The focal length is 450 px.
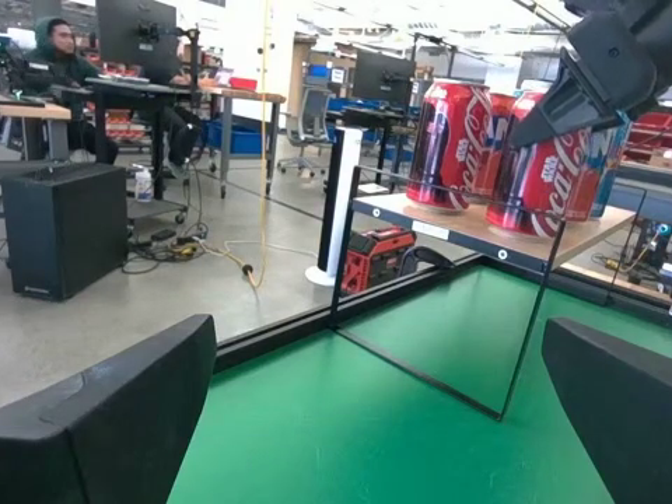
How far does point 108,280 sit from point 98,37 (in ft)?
4.268

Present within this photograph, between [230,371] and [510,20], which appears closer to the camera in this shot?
[230,371]

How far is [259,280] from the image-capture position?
2.473m

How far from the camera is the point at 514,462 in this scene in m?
0.328

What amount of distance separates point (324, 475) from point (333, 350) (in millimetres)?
152

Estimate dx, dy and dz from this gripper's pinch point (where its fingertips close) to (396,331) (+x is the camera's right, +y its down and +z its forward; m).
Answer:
(0.055, 0.066, 0.382)

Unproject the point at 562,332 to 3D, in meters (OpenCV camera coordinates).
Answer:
(0.050, 0.018, 0.099)

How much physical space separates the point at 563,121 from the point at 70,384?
37.0 cm

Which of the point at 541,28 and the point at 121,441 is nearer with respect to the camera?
the point at 121,441

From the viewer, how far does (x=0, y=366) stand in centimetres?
153.6

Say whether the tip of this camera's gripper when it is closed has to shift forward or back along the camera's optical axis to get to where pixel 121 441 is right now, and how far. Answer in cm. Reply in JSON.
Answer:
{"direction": "back", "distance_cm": 4.0}

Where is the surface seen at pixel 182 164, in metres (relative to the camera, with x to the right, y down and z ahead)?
(-1.096, -0.626, 3.255)

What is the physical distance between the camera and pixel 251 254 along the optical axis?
281.9cm

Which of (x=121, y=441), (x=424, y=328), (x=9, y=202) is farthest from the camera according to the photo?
(x=9, y=202)

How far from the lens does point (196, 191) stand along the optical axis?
3.790 metres

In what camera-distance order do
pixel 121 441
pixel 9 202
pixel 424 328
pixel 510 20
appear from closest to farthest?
pixel 121 441 < pixel 424 328 < pixel 9 202 < pixel 510 20

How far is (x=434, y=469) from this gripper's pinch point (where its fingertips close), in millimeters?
249

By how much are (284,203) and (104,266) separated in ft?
6.214

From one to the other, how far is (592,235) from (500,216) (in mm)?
94

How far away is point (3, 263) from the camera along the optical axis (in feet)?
7.311

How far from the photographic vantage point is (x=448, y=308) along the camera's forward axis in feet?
1.846

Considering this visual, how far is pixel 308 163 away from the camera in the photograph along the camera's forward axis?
460.2cm

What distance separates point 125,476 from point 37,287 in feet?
7.410

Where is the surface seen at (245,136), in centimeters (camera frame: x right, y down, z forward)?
(-84.8, -108.6, 428.2)

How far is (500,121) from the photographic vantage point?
427 millimetres

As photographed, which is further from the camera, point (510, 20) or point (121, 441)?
point (510, 20)

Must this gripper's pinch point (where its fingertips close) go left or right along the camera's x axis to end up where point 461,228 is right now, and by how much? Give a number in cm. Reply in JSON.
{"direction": "right", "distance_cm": 9.5}
